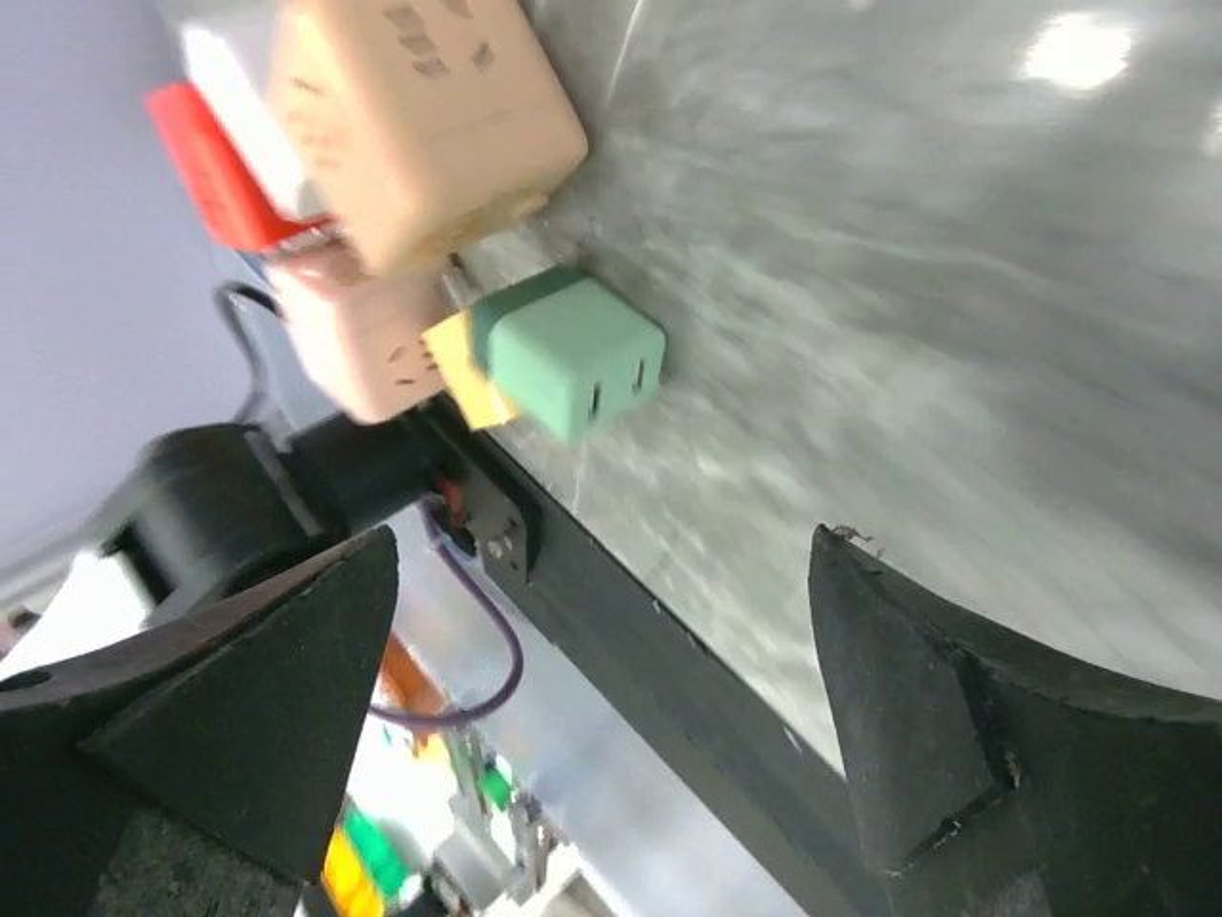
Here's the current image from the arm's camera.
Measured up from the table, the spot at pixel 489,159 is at 3 cm.
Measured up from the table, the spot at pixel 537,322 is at 3 cm.
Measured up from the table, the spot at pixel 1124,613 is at 0 cm.
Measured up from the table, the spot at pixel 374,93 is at 5 cm.
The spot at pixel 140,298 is 7 cm above the table.
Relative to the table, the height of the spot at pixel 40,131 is 8 cm.
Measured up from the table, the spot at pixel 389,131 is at 5 cm.
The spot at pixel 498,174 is 3 cm above the table.
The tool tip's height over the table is 7 cm.
